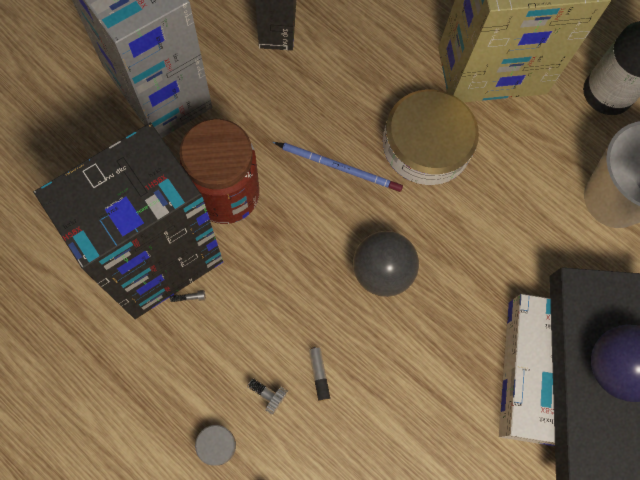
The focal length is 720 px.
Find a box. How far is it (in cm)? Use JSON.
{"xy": [134, 221], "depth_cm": 47.3}
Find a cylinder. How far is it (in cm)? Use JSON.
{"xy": [215, 445], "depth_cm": 57.4}
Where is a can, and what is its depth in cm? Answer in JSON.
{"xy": [430, 137], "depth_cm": 64.8}
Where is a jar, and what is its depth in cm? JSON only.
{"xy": [222, 169], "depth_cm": 56.4}
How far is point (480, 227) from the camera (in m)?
0.661
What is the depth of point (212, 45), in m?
0.708
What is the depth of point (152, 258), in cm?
52.5
